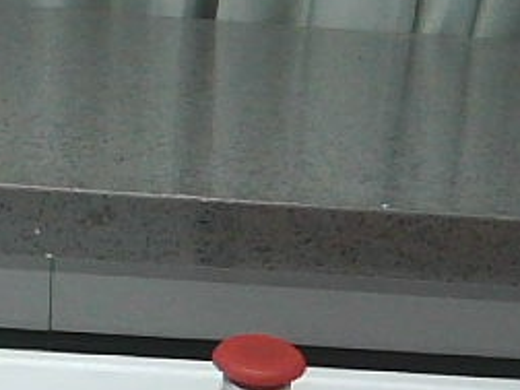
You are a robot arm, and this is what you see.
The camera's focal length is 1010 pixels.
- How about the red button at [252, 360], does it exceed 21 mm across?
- Yes.
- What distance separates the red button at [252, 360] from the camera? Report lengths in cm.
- Approximately 40.9 cm.
